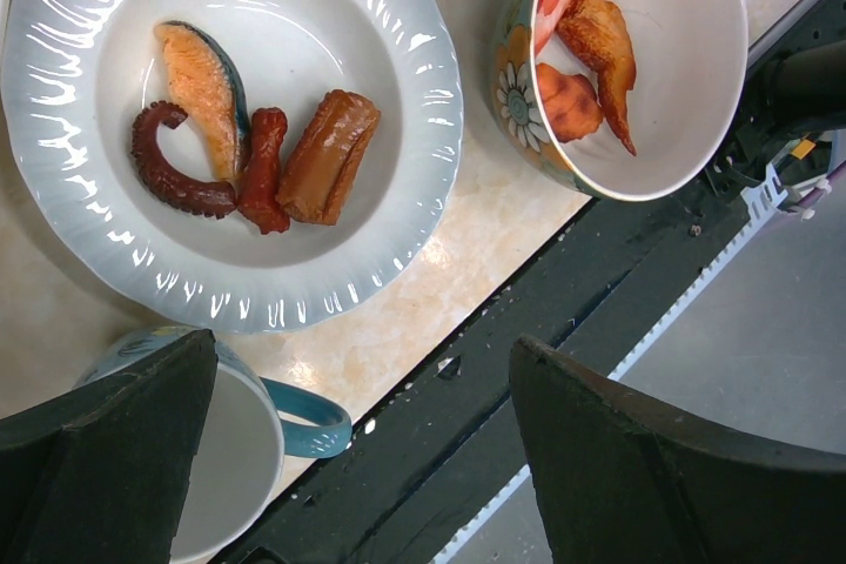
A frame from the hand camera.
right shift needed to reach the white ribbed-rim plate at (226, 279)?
no
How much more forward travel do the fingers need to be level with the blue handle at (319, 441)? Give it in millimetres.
6 millimetres along the approach axis.
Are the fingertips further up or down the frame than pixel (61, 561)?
In the frame, the fingertips appear further up.
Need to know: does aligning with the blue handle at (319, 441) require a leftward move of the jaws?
yes
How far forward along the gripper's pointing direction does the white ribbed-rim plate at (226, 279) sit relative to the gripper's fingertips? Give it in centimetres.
About 7.8 centimetres along the axis.
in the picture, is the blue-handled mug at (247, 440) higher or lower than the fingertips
The blue-handled mug at (247, 440) is lower in the picture.
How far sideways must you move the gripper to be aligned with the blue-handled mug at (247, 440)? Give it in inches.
1.7 inches left, roughly.
